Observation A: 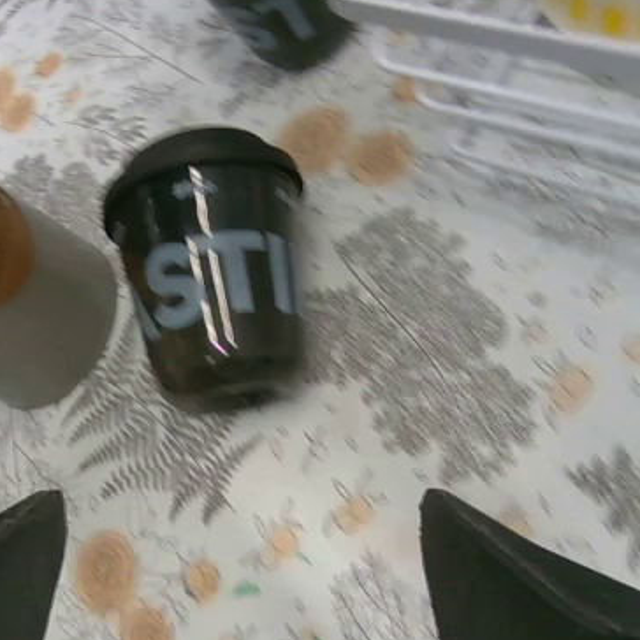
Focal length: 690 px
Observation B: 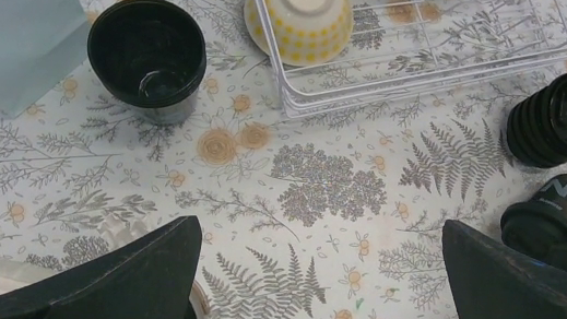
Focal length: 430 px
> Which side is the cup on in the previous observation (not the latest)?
left
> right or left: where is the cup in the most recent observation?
left
